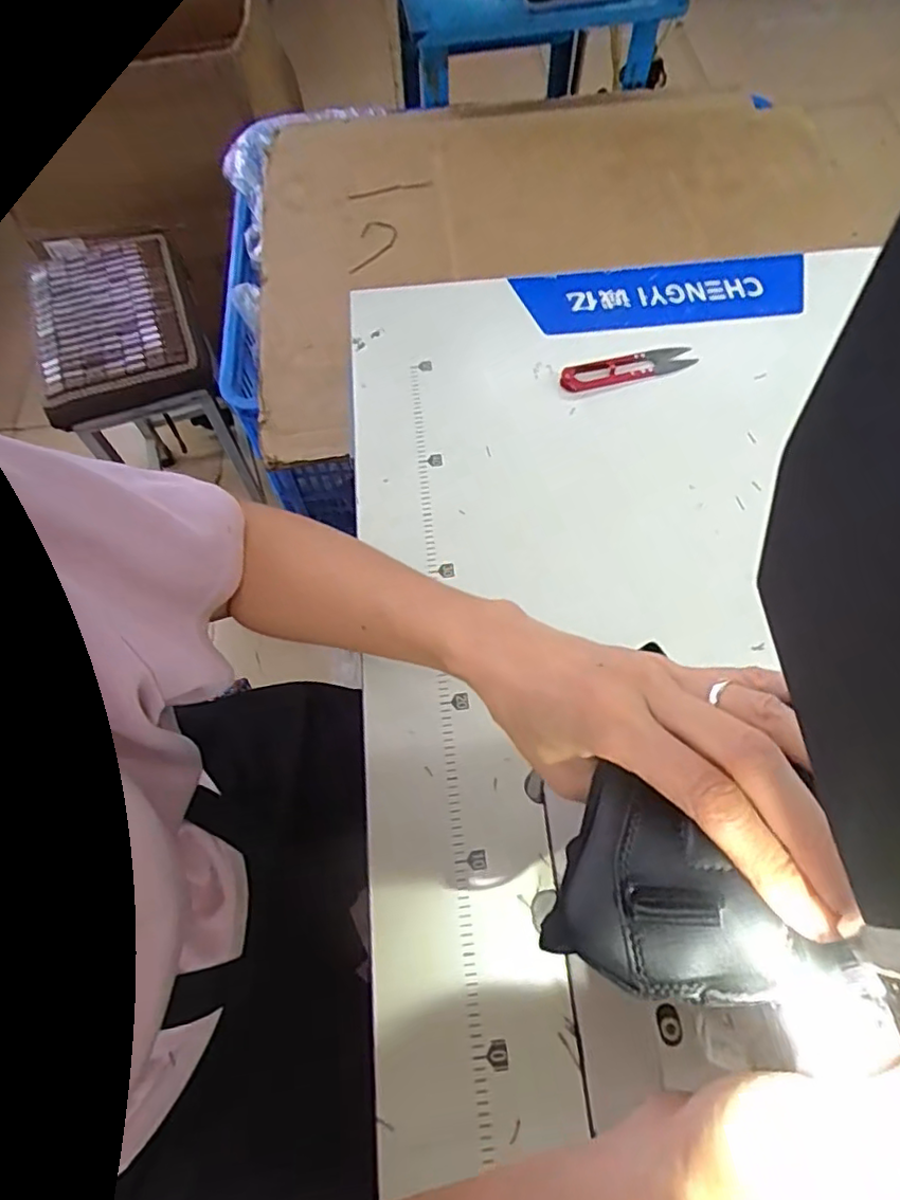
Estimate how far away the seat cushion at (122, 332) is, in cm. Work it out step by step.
Edge pixels: (66, 240), (112, 415)
Real size ≈ 26.6 cm
Apparent size = √((112 − 66)² + (415 − 240)²) = 181 px
Focal length ≈ 640 px
Depth = focal length × real size ÷ apparent size = 640 × 26.6 ÷ 181 = 94.1 cm
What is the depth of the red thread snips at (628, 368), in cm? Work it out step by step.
Edge pixels: (559, 384), (694, 354)
Real size ≈ 11.9 cm
Apparent size = √((694 − 559)² + (384 − 354)²) = 138 px
Depth = focal length × real size ÷ apparent size = 640 × 11.9 ÷ 138 = 55.2 cm
